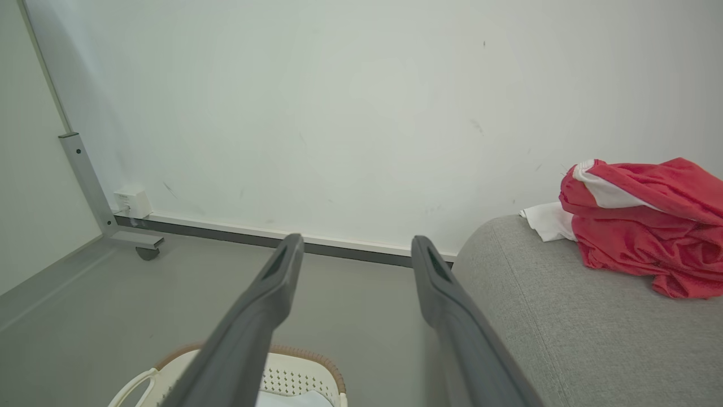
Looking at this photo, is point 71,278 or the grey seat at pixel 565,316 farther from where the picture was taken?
point 71,278

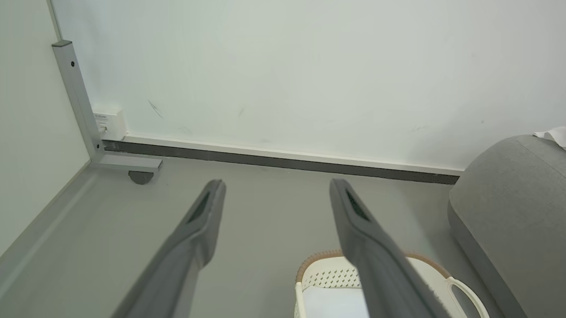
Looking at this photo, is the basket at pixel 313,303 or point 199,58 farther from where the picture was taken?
point 199,58

